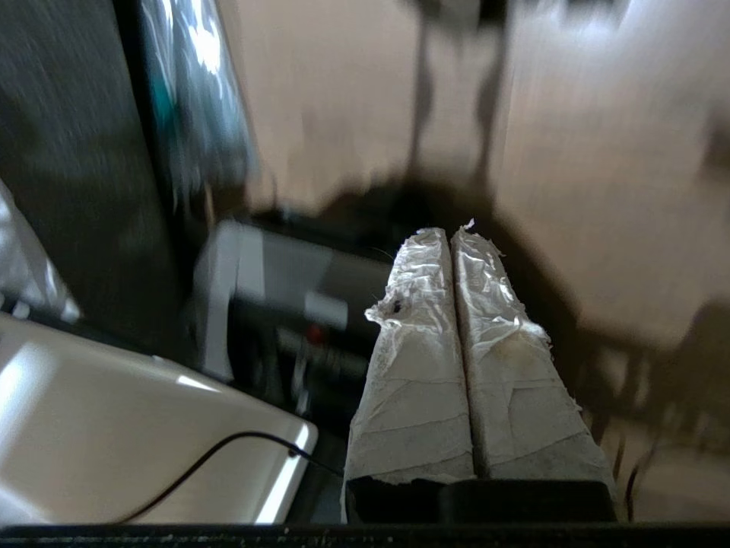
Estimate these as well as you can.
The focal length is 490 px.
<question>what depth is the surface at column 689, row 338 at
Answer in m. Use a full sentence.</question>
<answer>The surface at column 689, row 338 appears at a camera distance of 0.601 metres.</answer>
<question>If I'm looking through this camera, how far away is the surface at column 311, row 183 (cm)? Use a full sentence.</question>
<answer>In camera coordinates, the surface at column 311, row 183 has a depth of 82.0 centimetres.</answer>
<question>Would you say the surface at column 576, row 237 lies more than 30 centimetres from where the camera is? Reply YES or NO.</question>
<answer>YES</answer>
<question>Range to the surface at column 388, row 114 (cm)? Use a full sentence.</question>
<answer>From the lens, the surface at column 388, row 114 is about 68.7 centimetres away.</answer>
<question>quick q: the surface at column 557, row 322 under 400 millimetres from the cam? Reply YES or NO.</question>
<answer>NO</answer>
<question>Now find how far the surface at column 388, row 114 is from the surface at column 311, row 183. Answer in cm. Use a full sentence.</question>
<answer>The straight-line distance between the surface at column 311, row 183 and the surface at column 388, row 114 is 19.4 centimetres.</answer>
